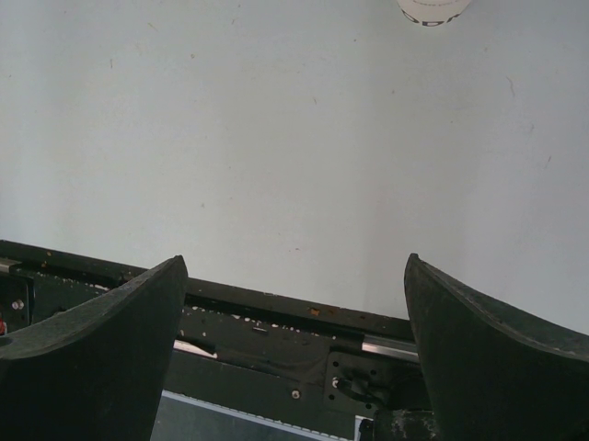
The point at 483,422 and the point at 51,151: which of them is farther from the lens?

the point at 51,151

Is the point at 479,84 more distant from the camera than 200 mm? Return a boolean.

true

Distance of the point at 561,75 from the lens? A rough figure will do.

335 mm

How far is the point at 542,258 from the point at 403,240? A rough figure will do.

126 mm

Tell me the distance from the camera to the point at 403,240. A rough figure will do.

394 mm

If I'm looking through this camera, how far away is the point at 542,258? A rough figure will do.

361 mm

Is the separation between the point at 472,156 and the camera under 500 mm? Return a boolean.

true

